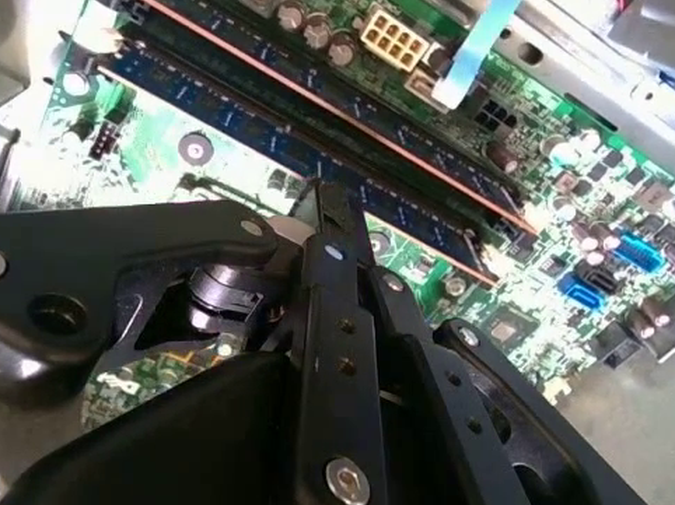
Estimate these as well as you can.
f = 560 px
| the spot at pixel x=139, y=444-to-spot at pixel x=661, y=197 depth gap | 14.2 centimetres |
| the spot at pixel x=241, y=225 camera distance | 11.0 centimetres |
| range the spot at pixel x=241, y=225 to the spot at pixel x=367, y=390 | 4.6 centimetres |
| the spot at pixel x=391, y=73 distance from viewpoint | 17.7 centimetres |
